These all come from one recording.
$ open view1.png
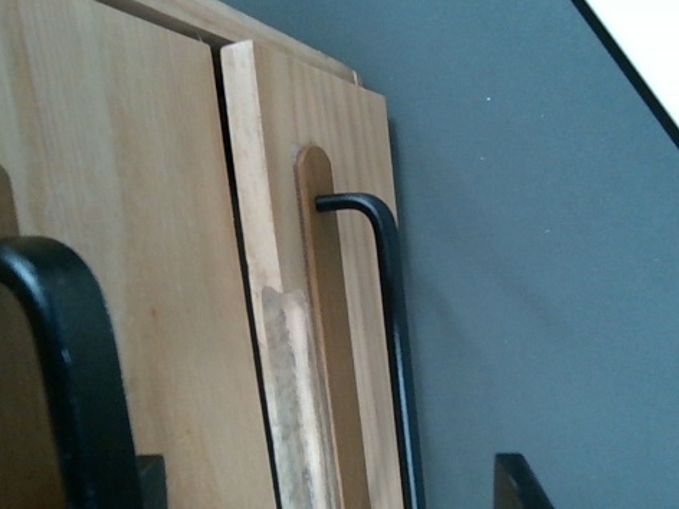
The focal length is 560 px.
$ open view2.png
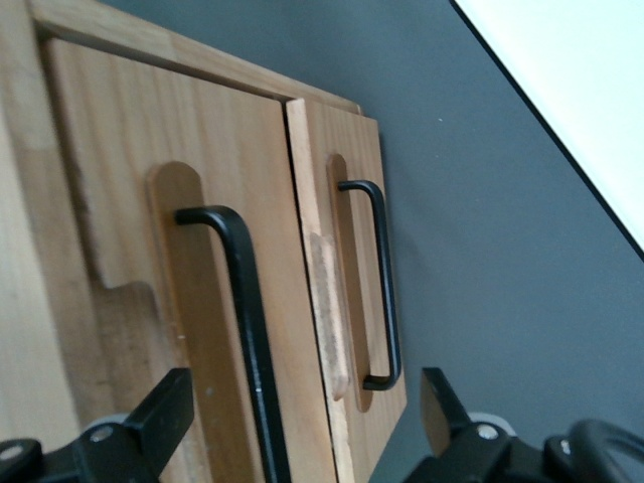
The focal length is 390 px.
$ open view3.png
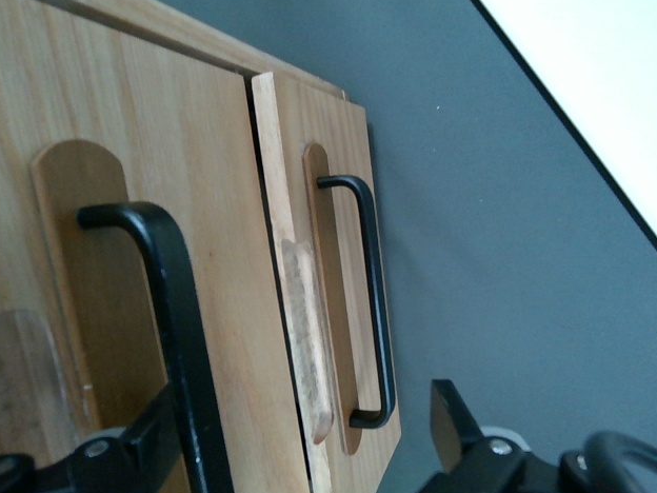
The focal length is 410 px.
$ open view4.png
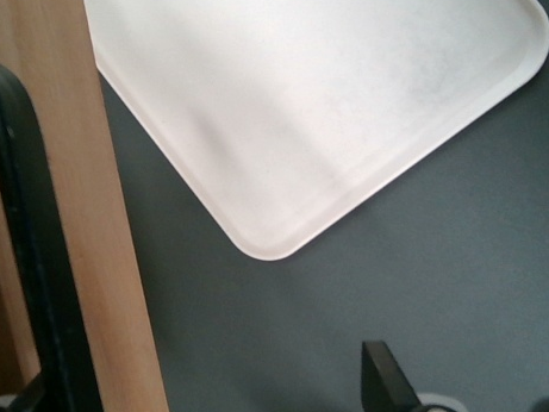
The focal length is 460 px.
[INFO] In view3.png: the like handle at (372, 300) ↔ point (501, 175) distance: 7 in
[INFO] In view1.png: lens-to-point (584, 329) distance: 13 in
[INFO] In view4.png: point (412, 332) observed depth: 14 in
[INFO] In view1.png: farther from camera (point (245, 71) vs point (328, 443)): Point (328, 443)
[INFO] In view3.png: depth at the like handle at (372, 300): 10 in
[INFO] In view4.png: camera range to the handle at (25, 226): 4 in
